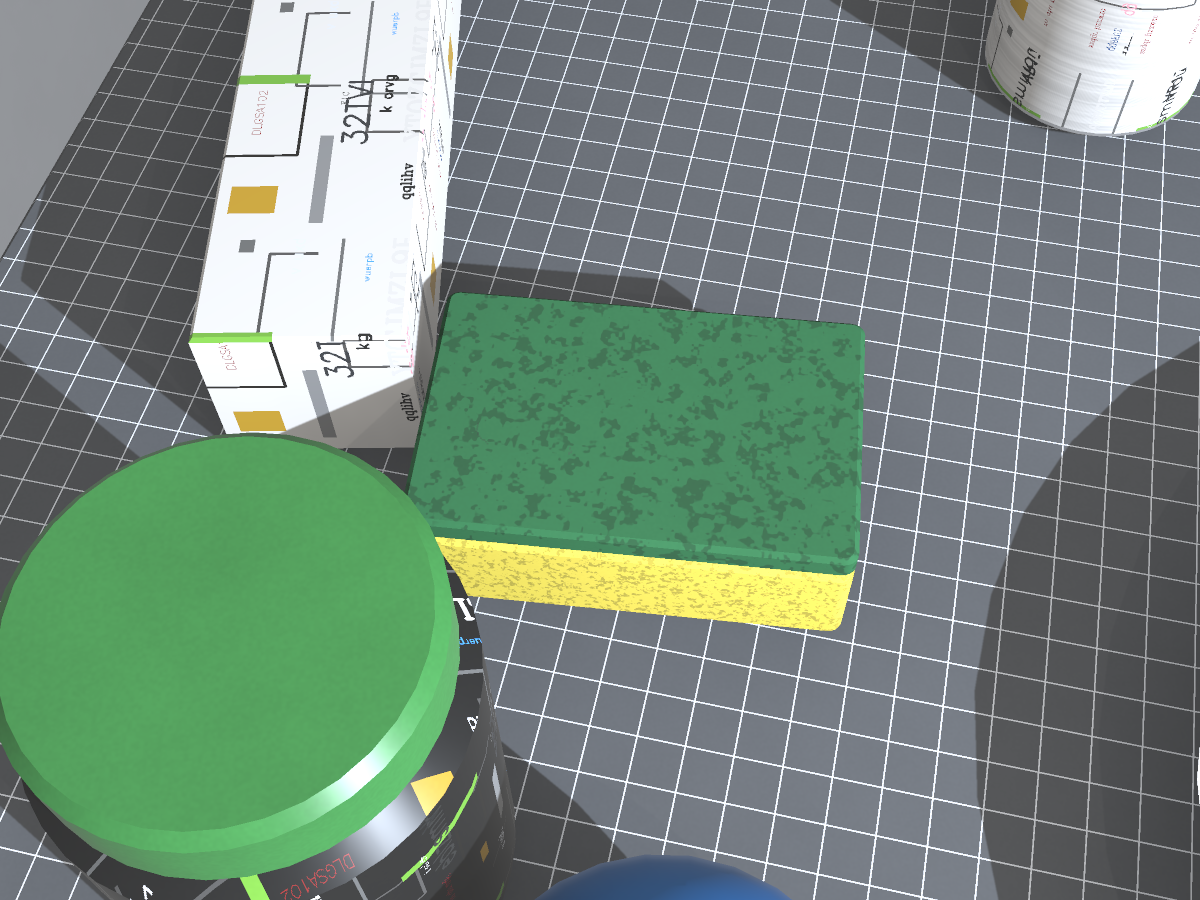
Comparing how far the sponge at [645, 458] and the jar at [254, 685] are from the camera, the farther is the sponge.
The camera is separated from point [505, 881] by 26.3 cm.
The picture puts point [202, 455] at a depth of 20.9 cm.
Point [116, 849] appears at a camera distance of 18.4 cm.
The camera sees point [1, 335] at a depth of 34.3 cm.
Point [758, 597] has a depth from the camera of 28.8 cm.
From where the picture was taken, point [441, 863] is about 21.7 cm away.
